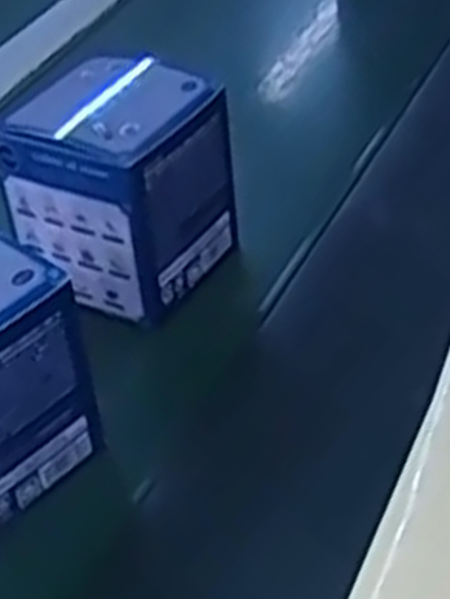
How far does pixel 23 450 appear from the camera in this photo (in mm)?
427

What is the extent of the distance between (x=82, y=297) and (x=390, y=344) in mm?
151

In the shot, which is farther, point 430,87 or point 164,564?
point 430,87

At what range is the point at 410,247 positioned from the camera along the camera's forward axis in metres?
0.564

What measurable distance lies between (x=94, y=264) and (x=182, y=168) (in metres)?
0.062

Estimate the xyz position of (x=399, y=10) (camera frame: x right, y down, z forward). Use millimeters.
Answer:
(158, -260, 1025)

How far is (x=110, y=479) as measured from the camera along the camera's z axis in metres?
0.471

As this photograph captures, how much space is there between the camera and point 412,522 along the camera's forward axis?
415 millimetres

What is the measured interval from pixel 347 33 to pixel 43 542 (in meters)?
0.731

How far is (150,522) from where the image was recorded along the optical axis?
470 mm

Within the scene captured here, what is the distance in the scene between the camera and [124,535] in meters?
0.462

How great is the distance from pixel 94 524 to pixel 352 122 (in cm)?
75.4

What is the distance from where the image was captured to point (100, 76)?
54.3 centimetres

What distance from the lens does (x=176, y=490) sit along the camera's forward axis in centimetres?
48.3

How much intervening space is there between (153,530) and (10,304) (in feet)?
0.420

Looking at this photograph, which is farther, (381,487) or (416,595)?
(381,487)

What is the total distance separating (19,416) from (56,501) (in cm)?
5.8

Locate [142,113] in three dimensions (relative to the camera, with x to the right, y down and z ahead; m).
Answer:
(-0.037, -0.084, 0.509)

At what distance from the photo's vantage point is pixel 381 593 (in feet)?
1.252

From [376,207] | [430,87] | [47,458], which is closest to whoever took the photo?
[47,458]

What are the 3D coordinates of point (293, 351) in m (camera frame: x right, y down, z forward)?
(0.033, 0.025, 0.525)

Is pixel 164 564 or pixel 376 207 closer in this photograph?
pixel 164 564

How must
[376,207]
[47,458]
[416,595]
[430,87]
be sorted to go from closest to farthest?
[416,595] → [47,458] → [376,207] → [430,87]
